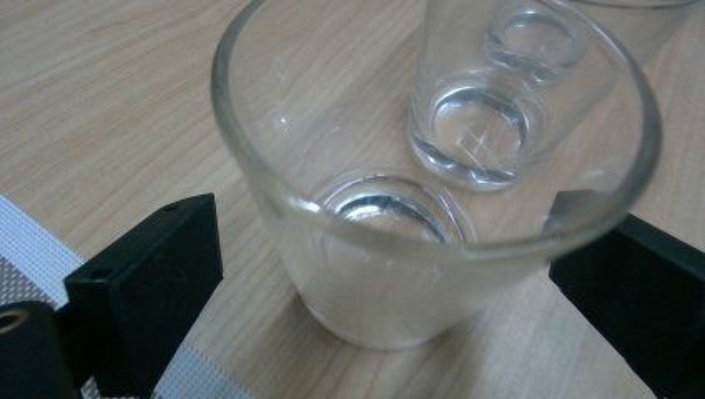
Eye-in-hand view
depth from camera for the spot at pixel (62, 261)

5.0 inches

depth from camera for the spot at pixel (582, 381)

4.5 inches

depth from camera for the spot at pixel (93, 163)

6.0 inches

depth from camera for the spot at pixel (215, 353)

4.5 inches

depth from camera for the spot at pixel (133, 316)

2.4 inches

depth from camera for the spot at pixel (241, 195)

5.7 inches

